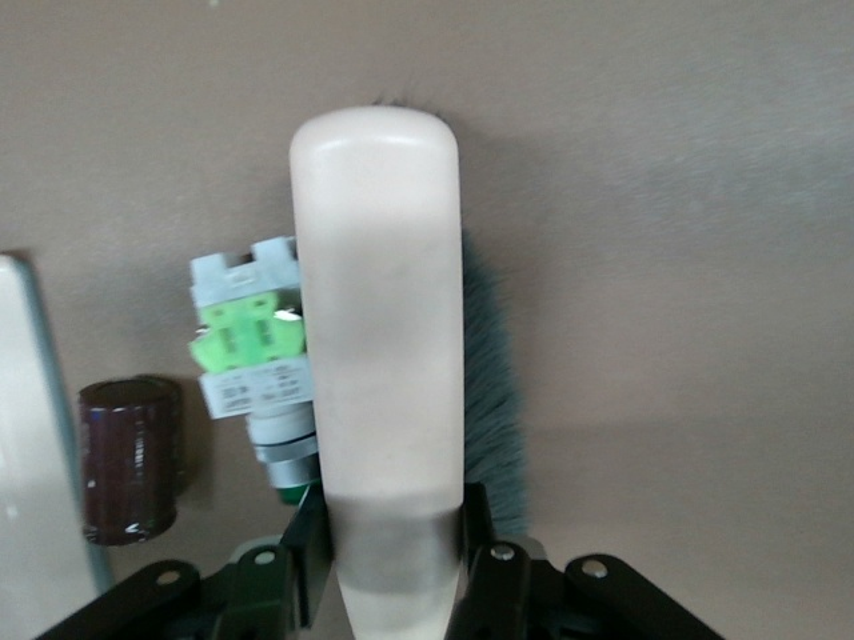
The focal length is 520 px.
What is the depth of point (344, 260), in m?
0.118
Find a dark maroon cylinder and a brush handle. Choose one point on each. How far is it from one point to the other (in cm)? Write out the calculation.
Dark maroon cylinder: at (131, 414), depth ≈ 16.3 cm
Brush handle: at (375, 170), depth ≈ 11.3 cm
Offset across the image ≈ 10.4 cm
Depth offset = 16.3 - 11.3 = 5.0 cm
Straight-line distance = sqrt(offset across the image^2 + depth offset^2) = sqrt(10.4^2 + 5.0^2) = 11.5 cm
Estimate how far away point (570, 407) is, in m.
0.170
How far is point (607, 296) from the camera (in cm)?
16.1
